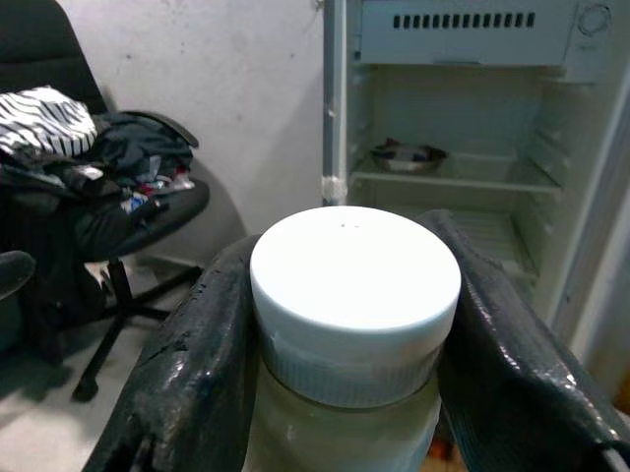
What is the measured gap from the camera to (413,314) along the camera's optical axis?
0.06m

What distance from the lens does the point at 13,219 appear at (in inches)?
32.56

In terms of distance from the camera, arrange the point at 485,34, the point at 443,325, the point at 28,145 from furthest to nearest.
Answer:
the point at 28,145, the point at 485,34, the point at 443,325

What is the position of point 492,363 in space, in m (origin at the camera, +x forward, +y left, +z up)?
(0.062, -0.028, -0.020)

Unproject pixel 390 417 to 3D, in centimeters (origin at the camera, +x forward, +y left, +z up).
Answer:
(7.2, -1.4, -3.3)

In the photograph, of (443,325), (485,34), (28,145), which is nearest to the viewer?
(443,325)

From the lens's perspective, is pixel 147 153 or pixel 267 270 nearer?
pixel 267 270

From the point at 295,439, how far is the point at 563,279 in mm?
704

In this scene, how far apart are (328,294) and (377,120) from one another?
906mm

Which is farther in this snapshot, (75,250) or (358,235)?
(75,250)

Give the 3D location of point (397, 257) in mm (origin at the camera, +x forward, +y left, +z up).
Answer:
(71, -15, -4)

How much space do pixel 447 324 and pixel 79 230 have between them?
95.9cm

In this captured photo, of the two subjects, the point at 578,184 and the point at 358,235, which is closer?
the point at 358,235

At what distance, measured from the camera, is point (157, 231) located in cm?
98.8

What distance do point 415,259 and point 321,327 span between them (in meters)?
0.02

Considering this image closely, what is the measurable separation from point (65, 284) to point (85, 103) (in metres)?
0.55

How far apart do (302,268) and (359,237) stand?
0.047 ft

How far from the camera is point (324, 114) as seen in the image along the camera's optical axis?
657mm

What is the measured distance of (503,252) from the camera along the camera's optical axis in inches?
31.66

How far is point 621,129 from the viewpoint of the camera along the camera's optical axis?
533 mm

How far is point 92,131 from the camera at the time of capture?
989 millimetres

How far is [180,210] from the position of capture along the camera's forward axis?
1.06 meters

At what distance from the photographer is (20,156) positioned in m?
0.83
